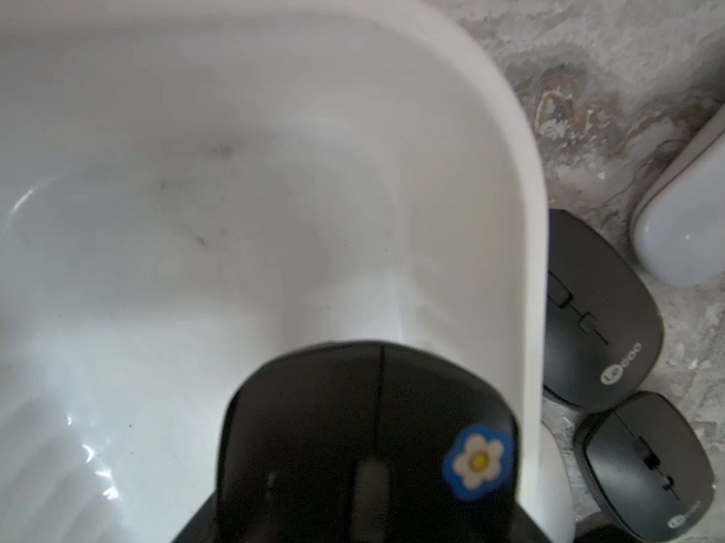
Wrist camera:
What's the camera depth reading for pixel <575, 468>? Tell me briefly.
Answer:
About 203 mm.
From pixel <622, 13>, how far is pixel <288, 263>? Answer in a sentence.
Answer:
The distance is about 151 mm.
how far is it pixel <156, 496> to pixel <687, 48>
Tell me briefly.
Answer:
Straight line: 273 mm.
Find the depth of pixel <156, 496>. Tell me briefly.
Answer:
Depth: 139 mm.
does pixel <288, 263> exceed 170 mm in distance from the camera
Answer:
no
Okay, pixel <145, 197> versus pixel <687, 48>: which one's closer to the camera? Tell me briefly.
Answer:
Pixel <145, 197>, I think.
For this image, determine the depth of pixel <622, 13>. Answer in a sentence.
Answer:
It's 138 mm away.
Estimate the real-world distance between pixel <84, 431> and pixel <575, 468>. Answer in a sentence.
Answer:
My estimate is 246 mm.
